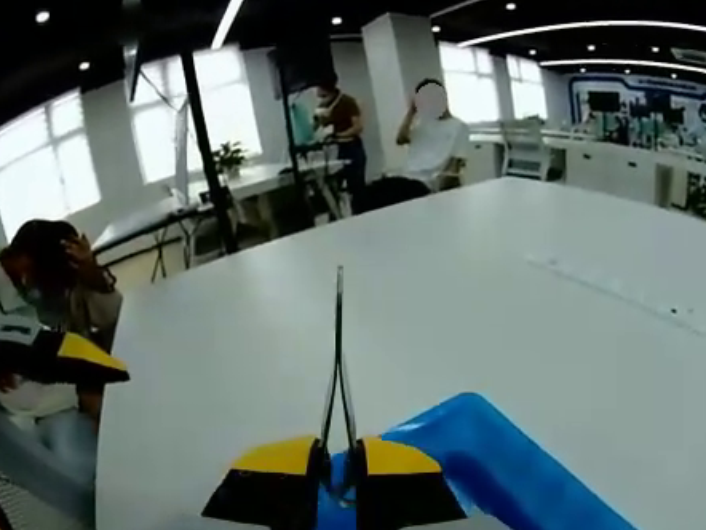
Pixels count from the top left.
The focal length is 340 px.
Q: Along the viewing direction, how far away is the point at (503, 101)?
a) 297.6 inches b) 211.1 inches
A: b) 211.1 inches
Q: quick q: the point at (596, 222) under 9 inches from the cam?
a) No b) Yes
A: a) No
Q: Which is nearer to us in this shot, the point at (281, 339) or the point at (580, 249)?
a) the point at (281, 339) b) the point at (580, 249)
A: a) the point at (281, 339)
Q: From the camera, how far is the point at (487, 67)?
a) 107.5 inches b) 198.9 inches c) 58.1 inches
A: b) 198.9 inches
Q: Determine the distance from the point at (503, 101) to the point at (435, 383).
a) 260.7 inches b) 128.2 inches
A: a) 260.7 inches
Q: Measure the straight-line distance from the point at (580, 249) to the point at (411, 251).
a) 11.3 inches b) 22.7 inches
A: a) 11.3 inches
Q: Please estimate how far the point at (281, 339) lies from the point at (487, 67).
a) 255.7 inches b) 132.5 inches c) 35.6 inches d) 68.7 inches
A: a) 255.7 inches
